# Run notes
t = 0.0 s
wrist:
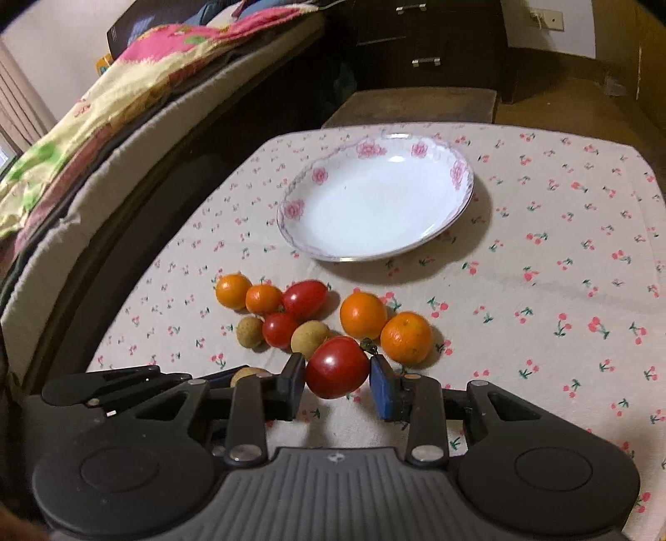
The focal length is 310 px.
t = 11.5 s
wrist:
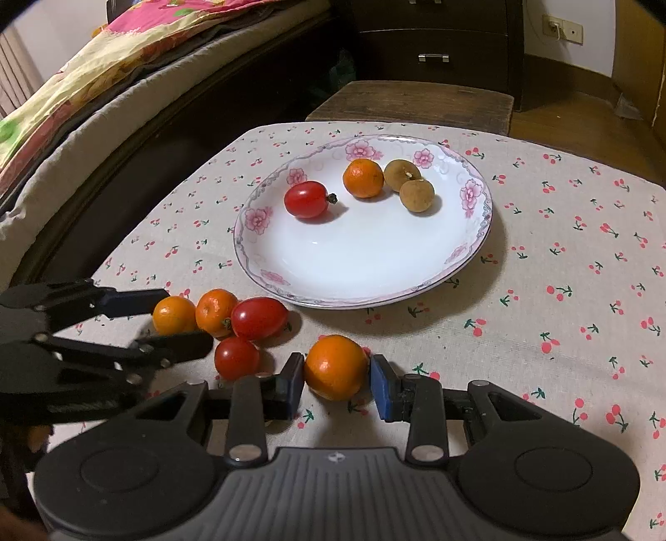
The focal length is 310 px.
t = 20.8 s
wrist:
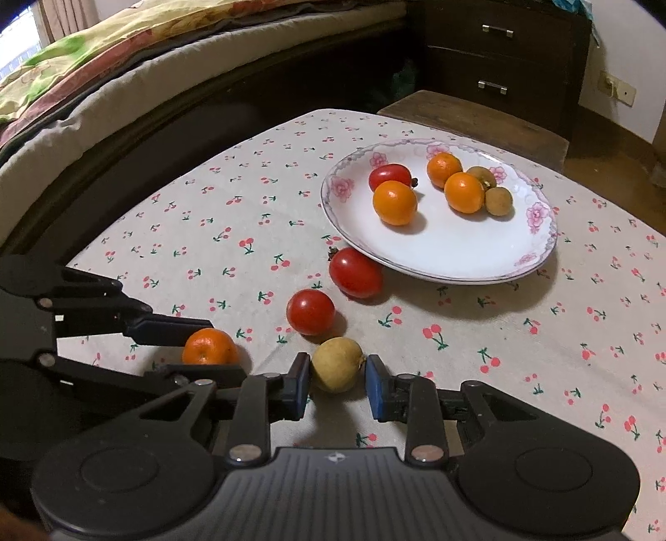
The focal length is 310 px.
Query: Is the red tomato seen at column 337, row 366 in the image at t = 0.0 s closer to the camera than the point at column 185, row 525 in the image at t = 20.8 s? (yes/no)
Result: No
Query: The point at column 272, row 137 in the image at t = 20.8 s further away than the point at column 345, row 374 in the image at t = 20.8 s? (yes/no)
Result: Yes
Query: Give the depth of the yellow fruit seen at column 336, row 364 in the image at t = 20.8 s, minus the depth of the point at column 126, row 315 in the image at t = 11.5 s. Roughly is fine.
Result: -0.05 metres
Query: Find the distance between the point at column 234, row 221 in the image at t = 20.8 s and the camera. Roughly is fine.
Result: 0.27 metres
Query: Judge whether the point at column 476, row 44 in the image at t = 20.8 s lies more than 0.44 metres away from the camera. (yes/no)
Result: Yes
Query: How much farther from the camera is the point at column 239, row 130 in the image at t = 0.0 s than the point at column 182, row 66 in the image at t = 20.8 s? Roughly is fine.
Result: 0.26 metres
